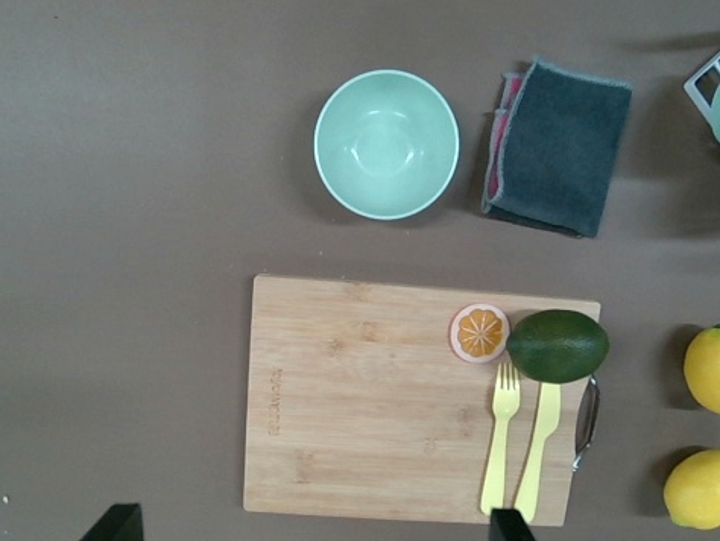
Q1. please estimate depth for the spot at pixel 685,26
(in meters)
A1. 0.543 meters or so.

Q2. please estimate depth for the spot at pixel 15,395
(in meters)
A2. 0.562 meters or so.

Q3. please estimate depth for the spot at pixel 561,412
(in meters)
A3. 0.570 meters or so.

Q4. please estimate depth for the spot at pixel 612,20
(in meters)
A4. 0.540 meters or so.

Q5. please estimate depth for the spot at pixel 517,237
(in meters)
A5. 0.561 meters or so.

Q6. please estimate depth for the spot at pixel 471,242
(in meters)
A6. 0.560 meters or so.

